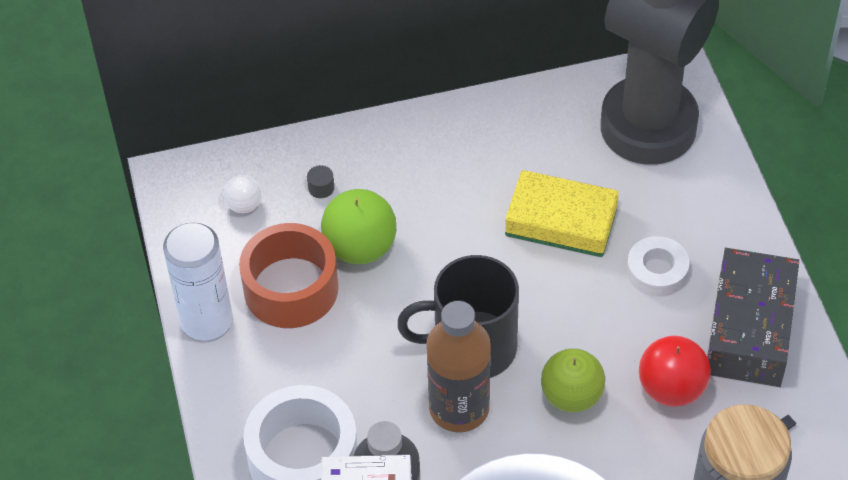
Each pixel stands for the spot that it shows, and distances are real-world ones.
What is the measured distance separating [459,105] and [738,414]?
1.802 feet

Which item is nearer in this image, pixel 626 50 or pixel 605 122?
pixel 605 122

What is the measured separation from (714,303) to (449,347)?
32.5cm

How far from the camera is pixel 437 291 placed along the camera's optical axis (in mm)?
1769

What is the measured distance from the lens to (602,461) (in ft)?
5.762

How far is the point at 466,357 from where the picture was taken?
1.684 m

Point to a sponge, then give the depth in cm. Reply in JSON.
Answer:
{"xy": [561, 213], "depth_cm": 189.2}

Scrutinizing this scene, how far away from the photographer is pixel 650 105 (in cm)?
191.7

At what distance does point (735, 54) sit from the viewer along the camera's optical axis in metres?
3.248

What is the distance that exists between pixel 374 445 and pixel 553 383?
0.733 feet

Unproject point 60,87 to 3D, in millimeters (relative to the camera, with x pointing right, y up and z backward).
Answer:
(-635, 266, -3238)

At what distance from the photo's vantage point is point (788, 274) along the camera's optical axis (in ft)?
5.983

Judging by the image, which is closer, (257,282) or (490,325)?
(490,325)

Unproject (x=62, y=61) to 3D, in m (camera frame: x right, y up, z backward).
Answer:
(-0.639, 0.315, -3.274)

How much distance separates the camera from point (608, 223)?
1.884m

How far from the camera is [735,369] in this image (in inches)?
70.52

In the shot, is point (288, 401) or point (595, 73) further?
point (595, 73)

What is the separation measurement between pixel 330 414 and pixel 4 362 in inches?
50.61
